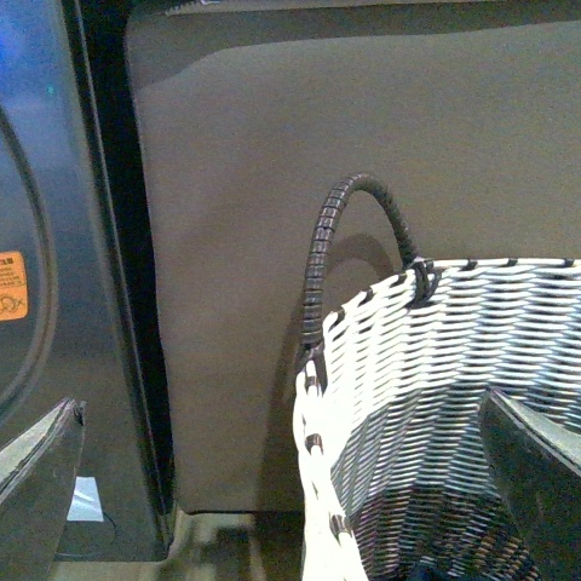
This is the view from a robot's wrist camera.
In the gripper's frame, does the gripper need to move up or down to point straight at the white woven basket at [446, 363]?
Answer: down
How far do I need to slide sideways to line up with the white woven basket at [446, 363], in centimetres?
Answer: right: 14.2
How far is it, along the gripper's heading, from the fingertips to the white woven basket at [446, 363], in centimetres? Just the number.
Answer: 18.9
